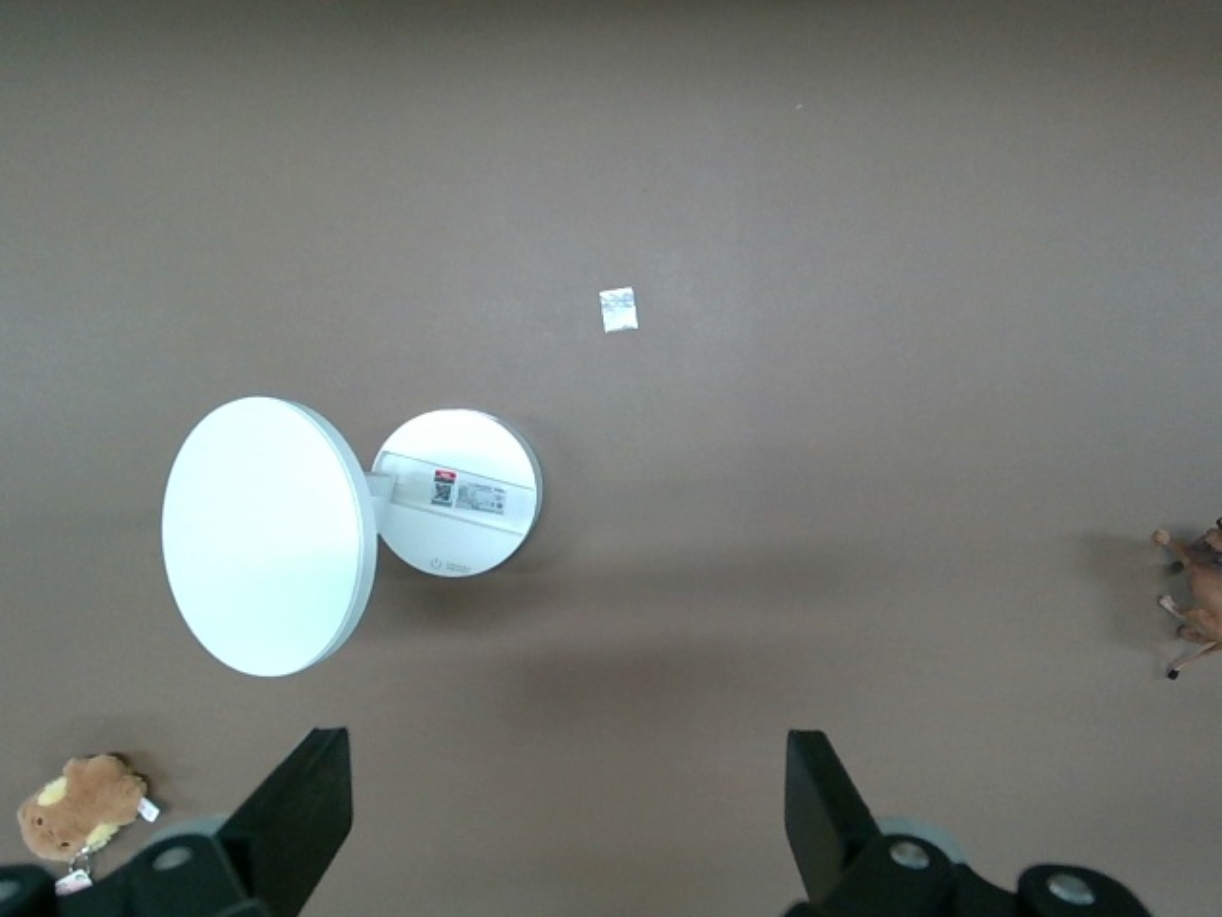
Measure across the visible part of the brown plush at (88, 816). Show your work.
True size ≈ 5.9 cm
Edges: (53, 781), (110, 838)
Size in the image = sqrt((110 - 53)^2 + (838 - 781)^2) = 81 px
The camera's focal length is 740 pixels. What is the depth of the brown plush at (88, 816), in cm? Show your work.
Depth = focal length * true size / size in the image = 740 * 5.9 / 81 = 53.9 cm
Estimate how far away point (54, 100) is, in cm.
53.6
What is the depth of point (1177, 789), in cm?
56.1
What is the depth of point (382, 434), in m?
0.550
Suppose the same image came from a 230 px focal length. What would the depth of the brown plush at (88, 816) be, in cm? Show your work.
Depth = focal length * true size / size in the image = 230 * 5.9 / 81 = 16.8 cm
